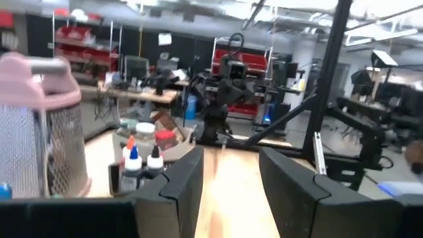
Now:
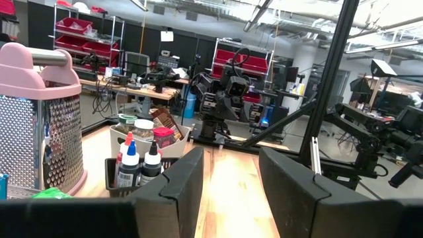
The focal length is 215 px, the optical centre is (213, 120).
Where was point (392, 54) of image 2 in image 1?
[393, 44]
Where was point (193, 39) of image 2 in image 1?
[191, 41]
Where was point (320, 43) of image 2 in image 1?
[319, 38]
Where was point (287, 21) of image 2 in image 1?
[284, 17]
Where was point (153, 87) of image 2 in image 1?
[154, 90]
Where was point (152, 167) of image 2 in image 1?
[155, 171]
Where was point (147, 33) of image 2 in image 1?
[145, 37]
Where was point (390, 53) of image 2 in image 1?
[391, 43]
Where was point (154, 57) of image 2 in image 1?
[153, 61]
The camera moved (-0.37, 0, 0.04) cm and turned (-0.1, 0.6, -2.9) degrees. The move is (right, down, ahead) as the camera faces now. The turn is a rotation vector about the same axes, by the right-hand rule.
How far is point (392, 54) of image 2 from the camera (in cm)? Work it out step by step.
Match in image 1: (393, 44)
Lens distortion: small
Corrected for the turn = (393, 44) rotated by (0.1, -0.6, 2.9) degrees = (393, 53)
Parallax in x = 393 - 392 = 1 px, too small to triangulate
Depth ≈ 451.1 cm
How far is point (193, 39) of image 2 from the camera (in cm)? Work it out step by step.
Match in image 1: (191, 41)
Lens distortion: small
Corrected for the turn = (191, 41) rotated by (0.1, -0.6, 2.9) degrees = (193, 39)
Parallax in x = 193 - 193 = 0 px, too small to triangulate
Depth ≈ 476.1 cm
